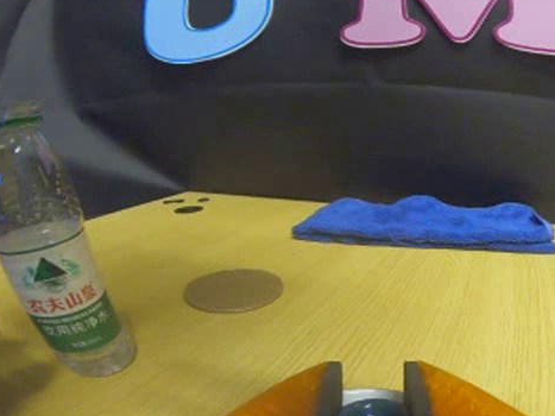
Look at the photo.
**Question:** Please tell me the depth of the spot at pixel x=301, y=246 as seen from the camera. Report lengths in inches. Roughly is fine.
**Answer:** 20 inches

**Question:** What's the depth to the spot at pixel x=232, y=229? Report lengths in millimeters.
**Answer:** 608 millimeters

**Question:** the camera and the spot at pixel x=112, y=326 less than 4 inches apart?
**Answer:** no

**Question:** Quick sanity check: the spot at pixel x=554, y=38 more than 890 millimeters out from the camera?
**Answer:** no

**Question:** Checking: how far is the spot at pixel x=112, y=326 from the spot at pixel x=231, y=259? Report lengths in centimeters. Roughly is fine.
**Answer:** 24 centimeters

